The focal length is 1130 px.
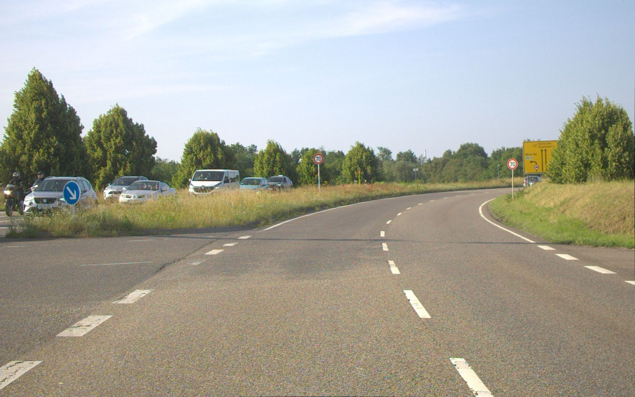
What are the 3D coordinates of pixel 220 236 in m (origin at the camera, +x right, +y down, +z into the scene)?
(-2.42, 1.06, 28.69)

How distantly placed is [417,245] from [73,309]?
1368cm

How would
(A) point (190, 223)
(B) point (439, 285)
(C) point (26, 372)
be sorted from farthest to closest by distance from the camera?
(A) point (190, 223)
(B) point (439, 285)
(C) point (26, 372)

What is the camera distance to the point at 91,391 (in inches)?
321

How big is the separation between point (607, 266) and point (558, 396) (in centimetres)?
1276

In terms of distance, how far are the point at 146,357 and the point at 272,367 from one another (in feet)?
3.78

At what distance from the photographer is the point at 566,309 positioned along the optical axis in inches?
540

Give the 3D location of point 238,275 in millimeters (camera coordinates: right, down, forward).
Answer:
(-1211, 1254, 17778)

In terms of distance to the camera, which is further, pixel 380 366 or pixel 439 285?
pixel 439 285

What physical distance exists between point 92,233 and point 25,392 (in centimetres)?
1990

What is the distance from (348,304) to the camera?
45.2ft

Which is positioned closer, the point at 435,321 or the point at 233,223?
the point at 435,321

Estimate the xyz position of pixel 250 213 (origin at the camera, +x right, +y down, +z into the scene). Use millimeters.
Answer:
(-2044, 593, 35896)

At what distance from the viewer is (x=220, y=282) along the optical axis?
16.5m

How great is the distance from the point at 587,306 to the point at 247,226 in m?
19.7

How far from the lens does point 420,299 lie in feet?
47.4

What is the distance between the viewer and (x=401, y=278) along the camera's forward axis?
17528 mm

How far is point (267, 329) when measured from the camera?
1154cm

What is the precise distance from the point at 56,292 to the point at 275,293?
9.39 ft

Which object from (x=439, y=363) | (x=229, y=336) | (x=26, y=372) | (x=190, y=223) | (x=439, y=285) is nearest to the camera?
(x=26, y=372)

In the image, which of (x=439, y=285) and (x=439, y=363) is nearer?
(x=439, y=363)

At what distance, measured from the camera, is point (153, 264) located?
64.8 ft

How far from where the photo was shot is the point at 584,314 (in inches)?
515
